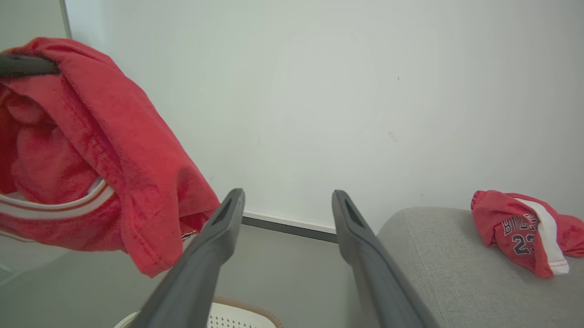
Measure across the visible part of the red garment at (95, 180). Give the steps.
Actual size ≈ 16.4 cm
Edges: (76, 250), (124, 75)
Size in pixels = √((124 − 76)² + (250 − 75)²) = 181 px
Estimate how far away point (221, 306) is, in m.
0.469
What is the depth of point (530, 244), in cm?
28.4
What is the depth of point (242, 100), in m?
0.741
